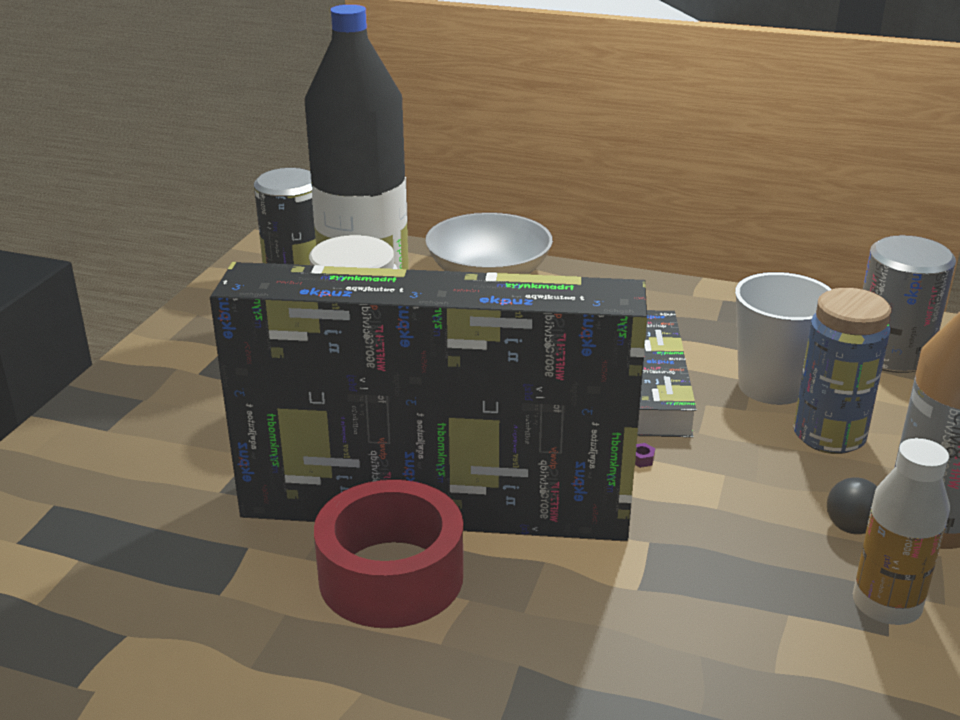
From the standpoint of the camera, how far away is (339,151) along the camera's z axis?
1.01 metres

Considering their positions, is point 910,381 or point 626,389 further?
point 910,381

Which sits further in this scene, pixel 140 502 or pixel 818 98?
pixel 818 98

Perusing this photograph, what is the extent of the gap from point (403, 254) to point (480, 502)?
32.5 centimetres

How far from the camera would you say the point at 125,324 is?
9.419 feet

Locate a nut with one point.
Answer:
[644, 455]

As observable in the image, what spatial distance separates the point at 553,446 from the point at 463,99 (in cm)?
81.2

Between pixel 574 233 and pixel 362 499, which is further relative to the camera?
pixel 574 233

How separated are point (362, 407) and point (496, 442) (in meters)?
0.10

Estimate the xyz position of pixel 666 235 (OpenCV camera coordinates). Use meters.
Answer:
(0.248, -0.166, 1.526)

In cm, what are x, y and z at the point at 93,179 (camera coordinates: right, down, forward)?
(-124.3, -58.1, 368.8)

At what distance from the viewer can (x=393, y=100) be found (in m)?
1.01

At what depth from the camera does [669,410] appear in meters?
0.97

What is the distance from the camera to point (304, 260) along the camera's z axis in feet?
3.85

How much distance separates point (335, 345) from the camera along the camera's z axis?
79.8 centimetres

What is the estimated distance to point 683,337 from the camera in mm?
1127

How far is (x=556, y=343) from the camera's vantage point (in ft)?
2.56

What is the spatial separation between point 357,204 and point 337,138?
0.06m
